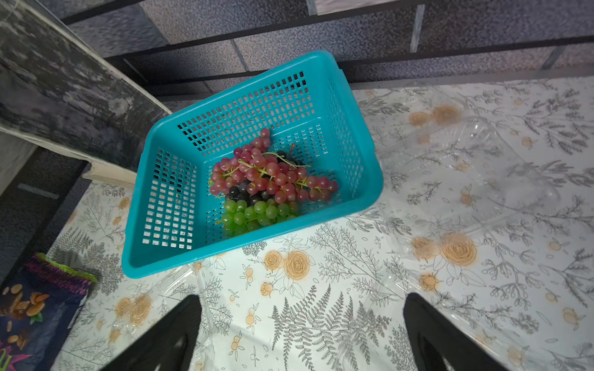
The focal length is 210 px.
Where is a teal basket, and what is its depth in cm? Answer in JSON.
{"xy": [298, 99], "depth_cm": 38.5}
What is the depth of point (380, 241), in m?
0.297
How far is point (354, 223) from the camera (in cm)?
31.7
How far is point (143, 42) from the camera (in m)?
0.506
